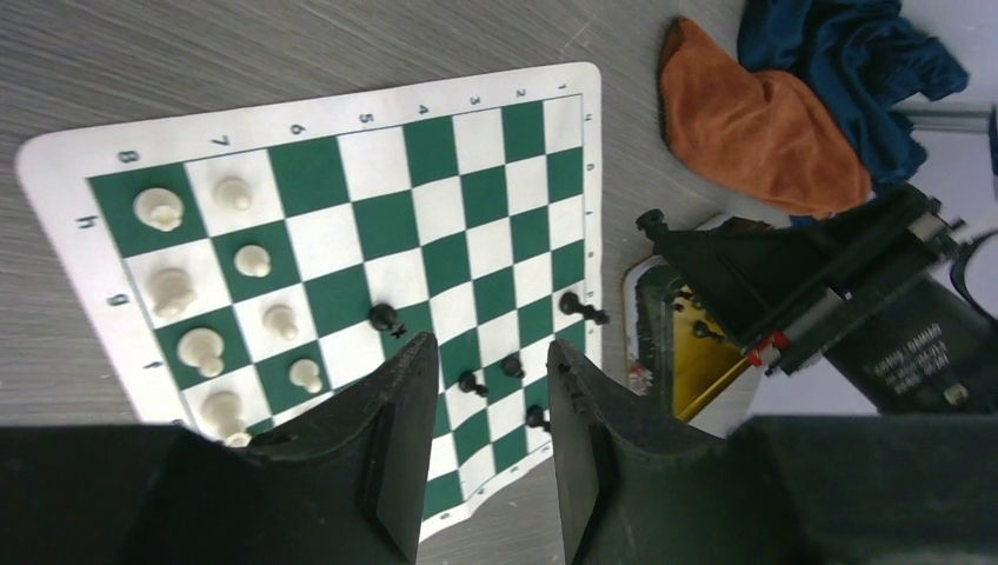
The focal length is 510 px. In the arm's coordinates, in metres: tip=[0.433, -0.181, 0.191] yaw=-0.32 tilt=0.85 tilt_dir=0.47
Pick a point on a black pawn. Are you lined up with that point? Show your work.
Black pawn: pixel (570, 305)
Going straight down, the gripper lands at: (297, 244)
Error right in the image ≈ 0.208 m
Error up in the image ≈ -0.081 m
Image right, in the arm's axes = (cos(yaw), sin(yaw)) = (cos(-0.32), sin(-0.32)) = (0.949, -0.315)
Image up, in the arm's axes = (-sin(yaw), cos(yaw)) = (0.315, 0.949)
Move = error right · image right + error up · image up = 0.208 · (0.949, -0.315) + (-0.081) · (0.315, 0.949) = (0.172, -0.142) m
New position = tip + move = (0.433, -0.181) + (0.172, -0.142) = (0.605, -0.323) m
Distance to move = √(0.172² + (-0.142)²) = 0.223 m
Lined up (within 0.02 m)? 0.223 ≥ 0.02, so no
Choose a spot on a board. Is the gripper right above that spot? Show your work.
Board: pixel (424, 185)
Going straight down, the gripper lands at: (297, 244)
Error right in the image ≈ 0.079 m
Error up in the image ≈ 0.026 m
Image right, in the arm's axes = (cos(yaw), sin(yaw)) = (cos(-0.32), sin(-0.32)) = (0.949, -0.315)
Image up, in the arm's axes = (-sin(yaw), cos(yaw)) = (0.315, 0.949)
Move = error right · image right + error up · image up = 0.079 · (0.949, -0.315) + 0.026 · (0.315, 0.949) = (0.083, 0.000) m
New position = tip + move = (0.433, -0.181) + (0.083, 0.000) = (0.516, -0.181) m
Distance to move = √(0.083² + 0.000²) = 0.083 m
Lined up (within 0.02 m)? 0.083 ≥ 0.02, so no
